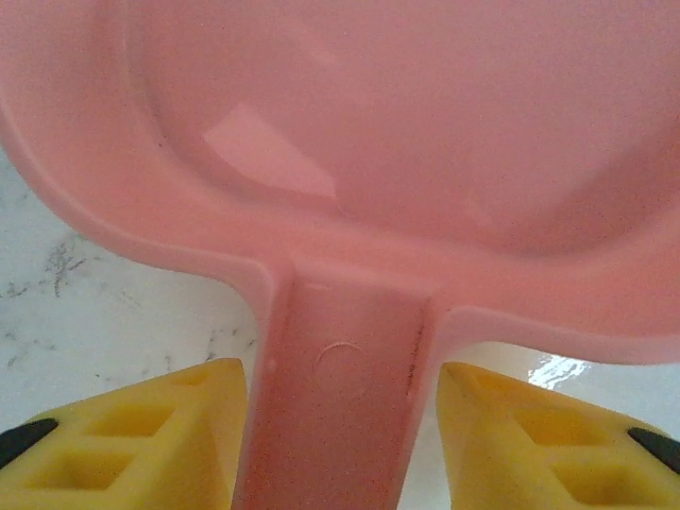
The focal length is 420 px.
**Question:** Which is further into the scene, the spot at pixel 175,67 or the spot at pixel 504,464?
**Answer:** the spot at pixel 175,67

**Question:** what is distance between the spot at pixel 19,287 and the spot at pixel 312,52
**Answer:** 98 millimetres

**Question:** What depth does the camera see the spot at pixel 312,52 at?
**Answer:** 87 millimetres

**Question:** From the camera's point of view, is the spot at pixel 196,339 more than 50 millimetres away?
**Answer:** yes

